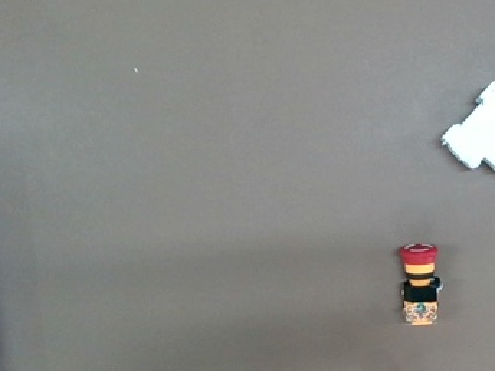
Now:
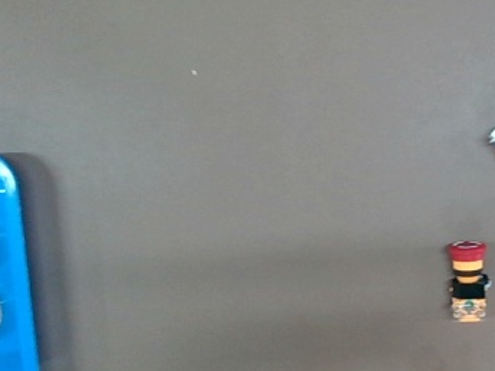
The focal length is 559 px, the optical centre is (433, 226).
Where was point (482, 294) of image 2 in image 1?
[434, 297]
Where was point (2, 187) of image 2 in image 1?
out of view
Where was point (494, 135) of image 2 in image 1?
[445, 138]
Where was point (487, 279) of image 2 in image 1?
[438, 282]
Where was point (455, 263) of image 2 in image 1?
[407, 266]
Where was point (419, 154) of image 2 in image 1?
[370, 156]
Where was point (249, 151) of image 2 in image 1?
[195, 152]
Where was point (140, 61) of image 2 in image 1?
[77, 56]
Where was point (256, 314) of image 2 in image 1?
[203, 319]
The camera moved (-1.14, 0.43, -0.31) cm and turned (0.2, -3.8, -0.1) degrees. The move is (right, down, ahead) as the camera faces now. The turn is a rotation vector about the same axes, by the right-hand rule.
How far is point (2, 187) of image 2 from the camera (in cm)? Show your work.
In image 1: out of view, so can't triangulate
Estimated depth ≈ 56.9 cm
